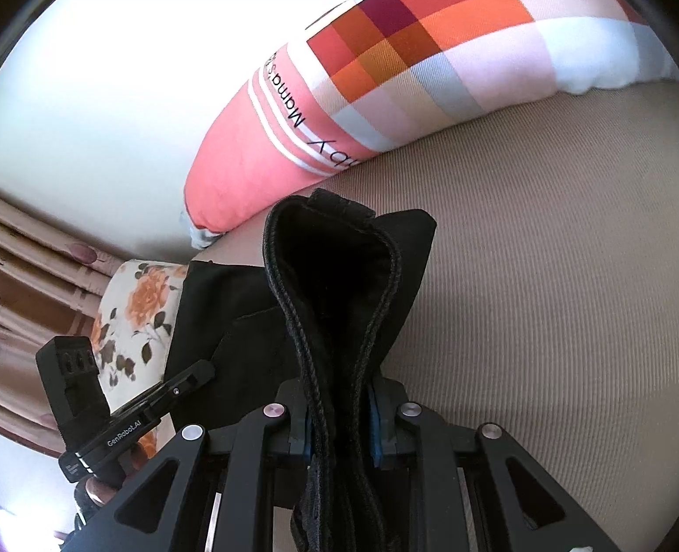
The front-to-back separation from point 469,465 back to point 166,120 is 27 cm.
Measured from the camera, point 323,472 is 6 cm away.
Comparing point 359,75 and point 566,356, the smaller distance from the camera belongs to point 566,356.
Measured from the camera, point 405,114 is 20 cm away.
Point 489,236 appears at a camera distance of 17 cm.
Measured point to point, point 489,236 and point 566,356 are 10 cm apart.
